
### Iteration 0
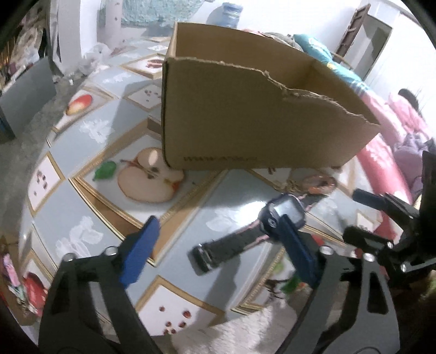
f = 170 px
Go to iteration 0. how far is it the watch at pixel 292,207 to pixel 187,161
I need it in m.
approx. 0.117 metres
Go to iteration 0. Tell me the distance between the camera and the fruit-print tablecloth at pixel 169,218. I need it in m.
approx. 0.142 metres

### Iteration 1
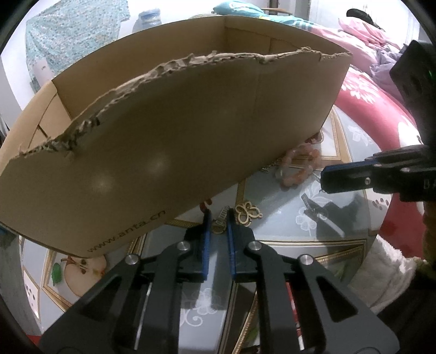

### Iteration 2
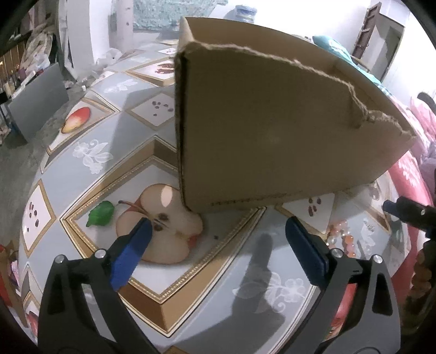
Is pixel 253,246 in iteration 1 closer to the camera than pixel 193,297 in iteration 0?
yes
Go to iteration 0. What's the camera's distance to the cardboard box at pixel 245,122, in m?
approx. 0.124 metres
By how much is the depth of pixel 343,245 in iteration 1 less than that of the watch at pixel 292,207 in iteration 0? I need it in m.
0.052 metres
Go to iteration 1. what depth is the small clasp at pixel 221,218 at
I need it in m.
approx. 0.131 metres
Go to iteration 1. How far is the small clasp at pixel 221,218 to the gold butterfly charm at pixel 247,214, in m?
approx. 0.021 metres
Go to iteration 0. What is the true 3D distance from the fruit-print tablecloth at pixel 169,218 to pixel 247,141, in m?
approx. 0.098 metres
